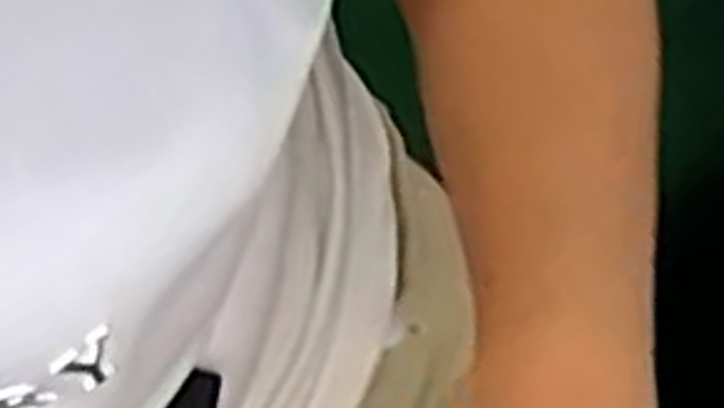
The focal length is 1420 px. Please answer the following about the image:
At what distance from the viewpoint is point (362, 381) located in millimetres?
433

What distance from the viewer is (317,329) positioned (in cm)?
41.4

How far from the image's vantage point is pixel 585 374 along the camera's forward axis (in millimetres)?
312

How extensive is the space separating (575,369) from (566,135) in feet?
0.185

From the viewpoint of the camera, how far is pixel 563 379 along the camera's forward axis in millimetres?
309

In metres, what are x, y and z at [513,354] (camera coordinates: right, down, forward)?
(0.034, 0.034, 0.315)

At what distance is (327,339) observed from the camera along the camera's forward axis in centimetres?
41.9

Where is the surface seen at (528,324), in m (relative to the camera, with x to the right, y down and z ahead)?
(0.037, 0.027, 0.316)

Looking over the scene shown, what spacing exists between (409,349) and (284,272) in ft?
0.223

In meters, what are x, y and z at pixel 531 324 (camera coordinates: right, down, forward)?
(0.038, 0.027, 0.316)

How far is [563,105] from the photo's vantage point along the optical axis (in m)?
0.333

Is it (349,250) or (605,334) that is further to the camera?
(349,250)

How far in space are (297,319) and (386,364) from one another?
4.9 cm

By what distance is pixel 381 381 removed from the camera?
1.458 feet

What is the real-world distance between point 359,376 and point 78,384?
0.582 feet

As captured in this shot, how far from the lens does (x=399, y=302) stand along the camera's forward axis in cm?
44.7

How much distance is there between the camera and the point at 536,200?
0.327 m

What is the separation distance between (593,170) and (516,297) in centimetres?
3.6

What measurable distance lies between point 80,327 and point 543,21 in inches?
5.65

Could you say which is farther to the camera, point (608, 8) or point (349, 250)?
point (349, 250)
